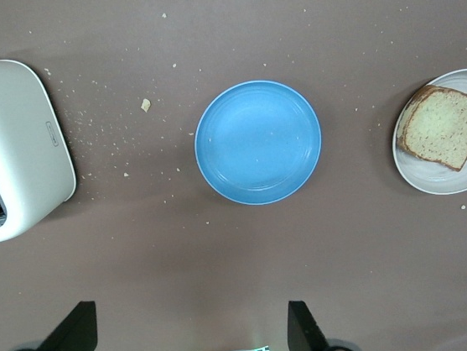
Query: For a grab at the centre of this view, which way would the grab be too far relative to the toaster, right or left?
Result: Right
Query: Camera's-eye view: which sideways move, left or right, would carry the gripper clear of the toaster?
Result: Right
